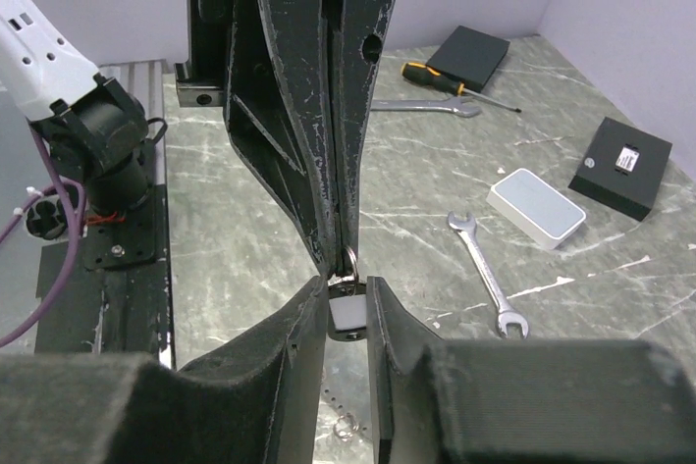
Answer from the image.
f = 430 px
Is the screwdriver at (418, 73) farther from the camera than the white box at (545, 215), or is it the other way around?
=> The screwdriver, it's more distant.
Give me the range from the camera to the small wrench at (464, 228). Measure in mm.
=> The small wrench at (464, 228) sits about 515 millimetres away.
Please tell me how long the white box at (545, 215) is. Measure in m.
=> Around 0.104 metres, longest side.
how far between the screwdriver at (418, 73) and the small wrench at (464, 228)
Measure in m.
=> I'd say 0.301 metres.
